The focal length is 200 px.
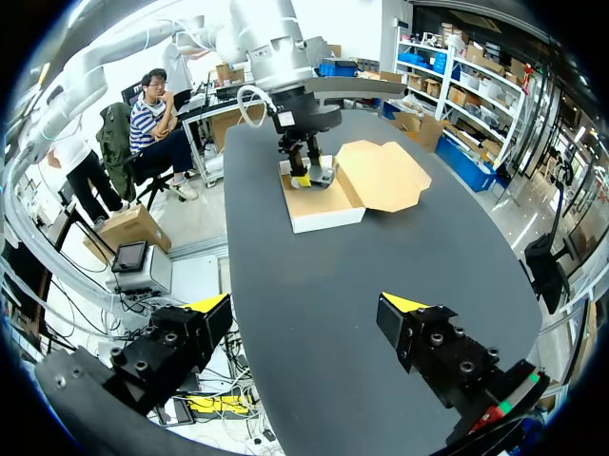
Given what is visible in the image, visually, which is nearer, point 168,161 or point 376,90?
point 168,161

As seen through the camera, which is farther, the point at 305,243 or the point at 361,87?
the point at 361,87

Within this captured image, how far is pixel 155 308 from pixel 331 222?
1090 mm

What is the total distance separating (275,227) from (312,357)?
25.2 cm

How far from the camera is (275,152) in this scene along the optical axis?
0.581m

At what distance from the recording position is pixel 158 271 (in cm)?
86.7

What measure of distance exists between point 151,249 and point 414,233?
119.4 centimetres

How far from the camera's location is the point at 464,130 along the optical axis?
2007mm

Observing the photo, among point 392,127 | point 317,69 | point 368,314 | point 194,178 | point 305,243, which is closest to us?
point 368,314

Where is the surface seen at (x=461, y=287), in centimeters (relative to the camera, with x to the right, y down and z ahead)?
(30.9, 11.8, 29.8)

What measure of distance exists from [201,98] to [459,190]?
1.882 meters

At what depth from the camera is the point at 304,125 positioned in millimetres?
306

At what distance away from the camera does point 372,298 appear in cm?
30.2

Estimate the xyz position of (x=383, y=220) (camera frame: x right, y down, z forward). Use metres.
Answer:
(0.165, -0.016, 0.406)

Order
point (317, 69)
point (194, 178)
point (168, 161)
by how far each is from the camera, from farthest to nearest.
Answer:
point (317, 69) > point (194, 178) > point (168, 161)

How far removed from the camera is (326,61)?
1737 millimetres

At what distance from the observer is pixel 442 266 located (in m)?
0.331

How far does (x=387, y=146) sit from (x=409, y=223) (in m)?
0.225

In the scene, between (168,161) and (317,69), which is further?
(317,69)

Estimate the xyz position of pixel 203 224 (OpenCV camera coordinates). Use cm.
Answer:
(-78.0, -2.8, 136.8)

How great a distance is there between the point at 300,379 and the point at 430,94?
342.3 centimetres

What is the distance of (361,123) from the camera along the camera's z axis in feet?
2.438

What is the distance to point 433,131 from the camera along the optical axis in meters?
1.841
